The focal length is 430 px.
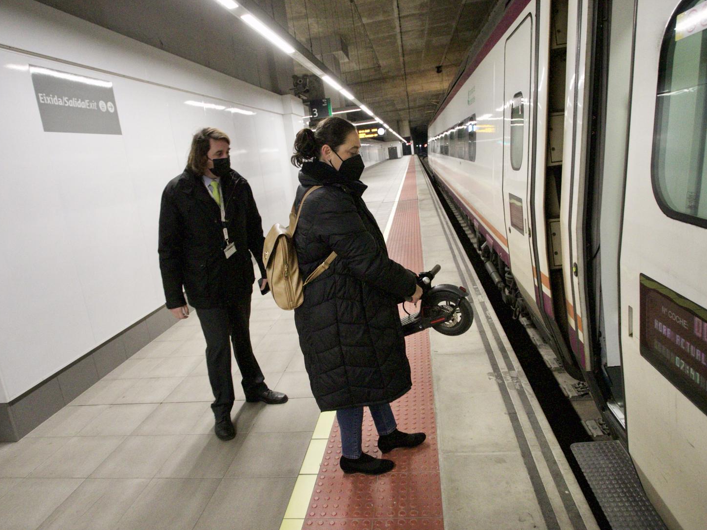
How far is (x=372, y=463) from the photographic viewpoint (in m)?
2.26

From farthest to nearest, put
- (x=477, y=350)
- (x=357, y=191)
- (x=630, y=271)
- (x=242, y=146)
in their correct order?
(x=242, y=146) > (x=477, y=350) > (x=357, y=191) > (x=630, y=271)

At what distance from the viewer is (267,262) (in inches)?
72.4

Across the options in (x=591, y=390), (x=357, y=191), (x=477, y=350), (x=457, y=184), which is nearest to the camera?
(x=357, y=191)

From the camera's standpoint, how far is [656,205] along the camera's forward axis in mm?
1379

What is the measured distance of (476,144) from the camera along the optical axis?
5.84 m

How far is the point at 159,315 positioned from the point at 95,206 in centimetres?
142

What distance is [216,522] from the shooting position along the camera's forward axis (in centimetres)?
220

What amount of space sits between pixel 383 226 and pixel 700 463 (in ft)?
27.9

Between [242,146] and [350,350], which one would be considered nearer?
[350,350]

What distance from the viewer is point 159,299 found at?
4804mm

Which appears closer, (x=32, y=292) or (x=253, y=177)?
(x=32, y=292)

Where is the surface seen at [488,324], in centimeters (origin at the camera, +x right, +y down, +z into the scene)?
(124, 54, 393)

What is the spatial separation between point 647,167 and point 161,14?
19.6ft

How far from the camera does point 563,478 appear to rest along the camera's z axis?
6.80 feet

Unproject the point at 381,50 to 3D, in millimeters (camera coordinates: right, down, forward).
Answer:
(1023, -7890, 15490)

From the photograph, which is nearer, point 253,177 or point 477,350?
point 477,350

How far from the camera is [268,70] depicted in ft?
30.4

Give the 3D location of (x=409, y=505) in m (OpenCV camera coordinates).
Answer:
(0.26, 1.14, 2.06)

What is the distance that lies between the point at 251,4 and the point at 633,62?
3.57 meters

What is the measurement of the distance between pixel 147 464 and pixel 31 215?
2079 mm

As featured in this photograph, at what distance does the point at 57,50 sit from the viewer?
3.59 metres

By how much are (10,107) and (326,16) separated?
383 inches
